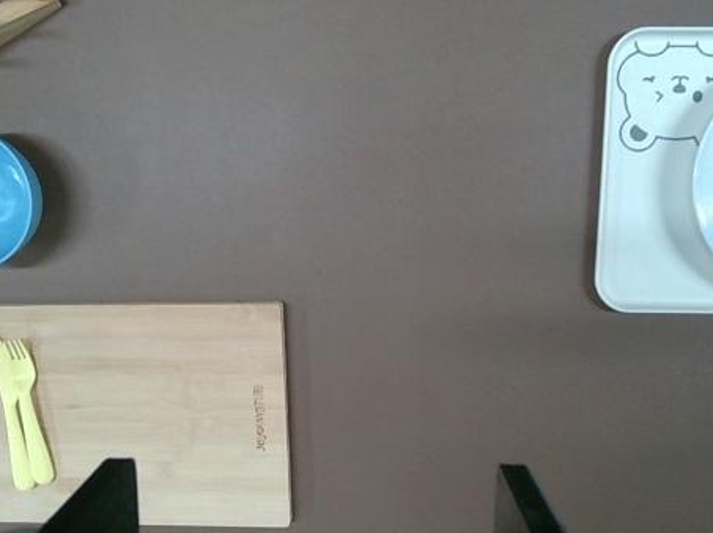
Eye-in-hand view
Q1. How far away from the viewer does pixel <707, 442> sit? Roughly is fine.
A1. 0.61 meters

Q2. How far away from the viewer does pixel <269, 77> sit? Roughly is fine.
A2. 0.59 meters

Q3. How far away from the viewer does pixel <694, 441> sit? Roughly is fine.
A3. 0.61 meters

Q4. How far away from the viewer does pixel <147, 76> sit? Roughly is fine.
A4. 0.59 meters

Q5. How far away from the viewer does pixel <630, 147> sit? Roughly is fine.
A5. 0.58 meters

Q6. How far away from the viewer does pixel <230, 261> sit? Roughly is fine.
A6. 0.61 meters

